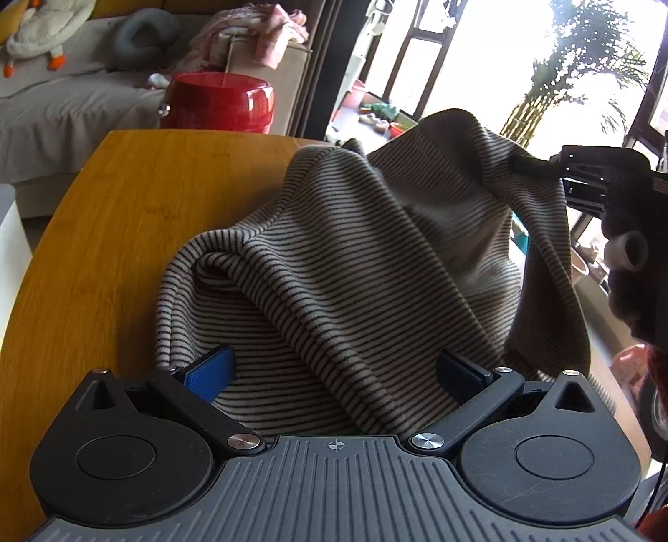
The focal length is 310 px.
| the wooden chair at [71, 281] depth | no wooden chair visible |
| red stool position in the image | [217, 102] |
| wooden table visible | yes |
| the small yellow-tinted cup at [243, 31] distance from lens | not in view |
| the spot at pixel [400, 89] range from camera | 3012 mm |
| the spot at pixel [328, 187] distance from the spot at pixel [322, 72] | 1319 mm |
